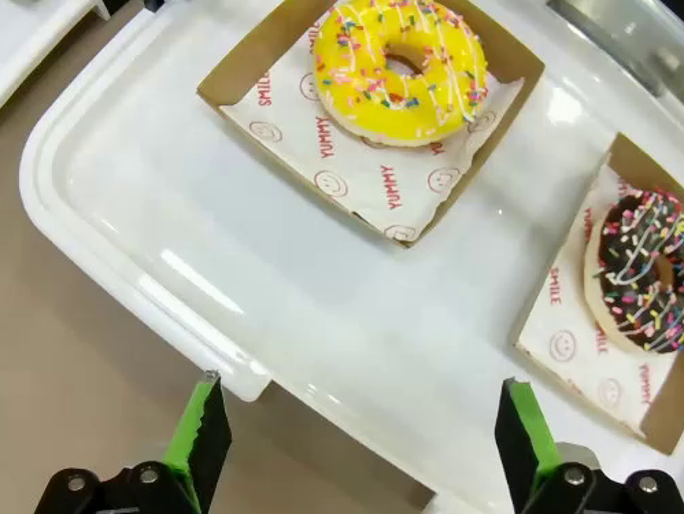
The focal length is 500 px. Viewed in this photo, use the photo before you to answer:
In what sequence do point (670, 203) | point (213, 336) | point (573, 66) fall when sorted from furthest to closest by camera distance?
point (573, 66) → point (670, 203) → point (213, 336)

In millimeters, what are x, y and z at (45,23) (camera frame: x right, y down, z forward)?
(-174, -137, 233)

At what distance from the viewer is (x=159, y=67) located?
0.815 ft

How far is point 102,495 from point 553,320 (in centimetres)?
24.0

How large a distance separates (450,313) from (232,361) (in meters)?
0.11

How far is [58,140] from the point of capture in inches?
8.83

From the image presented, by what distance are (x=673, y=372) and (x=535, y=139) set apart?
6.73 inches

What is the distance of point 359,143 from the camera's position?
25.5cm

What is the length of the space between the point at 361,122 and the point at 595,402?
0.20m

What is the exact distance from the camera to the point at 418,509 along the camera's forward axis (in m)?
0.24

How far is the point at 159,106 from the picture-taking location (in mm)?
248

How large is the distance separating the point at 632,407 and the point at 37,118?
1.300 ft

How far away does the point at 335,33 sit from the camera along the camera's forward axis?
0.24m

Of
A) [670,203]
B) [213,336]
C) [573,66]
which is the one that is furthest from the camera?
[573,66]

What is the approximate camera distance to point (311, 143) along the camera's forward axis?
0.26 m

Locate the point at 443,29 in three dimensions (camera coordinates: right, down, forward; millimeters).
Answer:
(54, -122, 243)

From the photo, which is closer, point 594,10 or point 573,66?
point 594,10

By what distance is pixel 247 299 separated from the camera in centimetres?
24.2

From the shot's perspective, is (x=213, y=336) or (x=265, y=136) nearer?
(x=213, y=336)

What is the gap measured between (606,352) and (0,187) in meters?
0.37

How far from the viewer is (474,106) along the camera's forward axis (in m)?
0.24

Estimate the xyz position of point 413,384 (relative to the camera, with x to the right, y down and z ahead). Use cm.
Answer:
(3.6, 6.5, 24.5)

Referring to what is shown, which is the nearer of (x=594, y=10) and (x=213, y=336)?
(x=213, y=336)
